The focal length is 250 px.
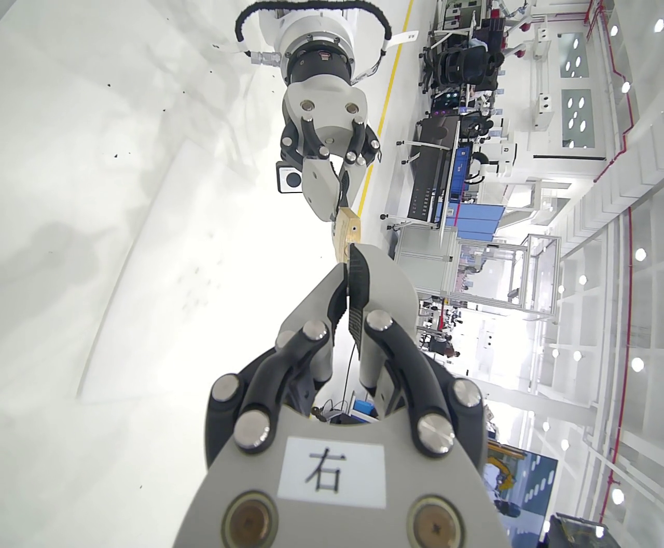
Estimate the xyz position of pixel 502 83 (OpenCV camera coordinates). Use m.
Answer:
(4.451, -4.571, 6.047)

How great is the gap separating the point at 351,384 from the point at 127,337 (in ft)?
8.738

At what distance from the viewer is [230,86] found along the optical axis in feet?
1.068

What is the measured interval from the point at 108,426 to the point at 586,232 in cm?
789.6

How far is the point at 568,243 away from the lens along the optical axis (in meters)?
5.829

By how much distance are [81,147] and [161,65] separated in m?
0.128

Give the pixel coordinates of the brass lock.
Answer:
(346, 232)

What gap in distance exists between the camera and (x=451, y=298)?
2684 millimetres

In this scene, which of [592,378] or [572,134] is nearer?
[592,378]

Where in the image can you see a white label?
[332, 471]

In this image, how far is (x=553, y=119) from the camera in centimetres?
577.9

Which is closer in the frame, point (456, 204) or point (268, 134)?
point (268, 134)

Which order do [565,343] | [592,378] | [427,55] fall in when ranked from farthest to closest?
[565,343] > [592,378] > [427,55]

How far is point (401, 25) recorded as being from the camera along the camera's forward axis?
2559 millimetres

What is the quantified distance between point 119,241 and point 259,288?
20.8 cm

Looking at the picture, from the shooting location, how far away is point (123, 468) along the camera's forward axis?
0.256 m

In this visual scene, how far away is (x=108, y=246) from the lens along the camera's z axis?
234 mm

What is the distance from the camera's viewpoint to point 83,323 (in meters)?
0.221

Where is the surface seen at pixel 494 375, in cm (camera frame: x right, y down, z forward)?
(371.4, 265.5, 539.9)
